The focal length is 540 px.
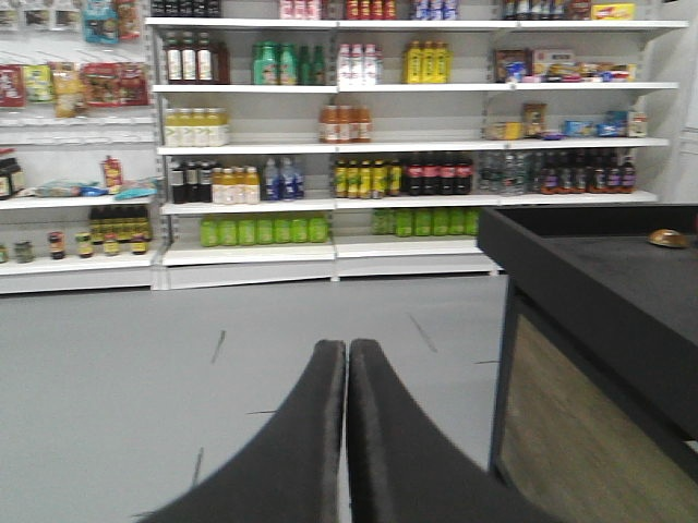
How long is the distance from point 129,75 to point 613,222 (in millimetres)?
2517

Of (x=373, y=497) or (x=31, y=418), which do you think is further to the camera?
(x=31, y=418)

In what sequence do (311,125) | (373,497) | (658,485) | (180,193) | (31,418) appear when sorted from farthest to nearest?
(311,125) > (180,193) > (31,418) > (658,485) > (373,497)

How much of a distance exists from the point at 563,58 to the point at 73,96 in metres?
2.600

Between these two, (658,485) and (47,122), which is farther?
(47,122)

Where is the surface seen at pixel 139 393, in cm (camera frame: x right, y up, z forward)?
(-70.0, -50.4, 184.3)

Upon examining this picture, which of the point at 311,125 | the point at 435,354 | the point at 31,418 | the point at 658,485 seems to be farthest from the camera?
the point at 311,125

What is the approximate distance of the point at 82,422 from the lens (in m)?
1.693

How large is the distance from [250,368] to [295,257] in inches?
35.18

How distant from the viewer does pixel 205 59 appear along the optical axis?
2575mm

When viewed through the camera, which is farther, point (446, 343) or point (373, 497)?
point (446, 343)

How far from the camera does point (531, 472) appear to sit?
3.338ft

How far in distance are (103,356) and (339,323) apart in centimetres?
95.0

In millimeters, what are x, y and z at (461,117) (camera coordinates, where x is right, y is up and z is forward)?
(655, 727, 3062)

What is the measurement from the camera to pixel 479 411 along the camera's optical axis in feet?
5.817

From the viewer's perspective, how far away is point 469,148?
9.229 ft

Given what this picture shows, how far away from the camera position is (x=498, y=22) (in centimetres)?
268.1

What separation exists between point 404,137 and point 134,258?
1.587 meters

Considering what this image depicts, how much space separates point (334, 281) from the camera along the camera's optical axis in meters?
2.864

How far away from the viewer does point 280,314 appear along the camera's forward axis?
2.461m

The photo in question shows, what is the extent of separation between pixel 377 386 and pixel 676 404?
28.51 inches

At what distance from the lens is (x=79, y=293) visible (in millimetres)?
2720

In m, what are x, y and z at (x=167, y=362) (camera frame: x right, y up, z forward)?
(-0.673, -0.442, 2.048)
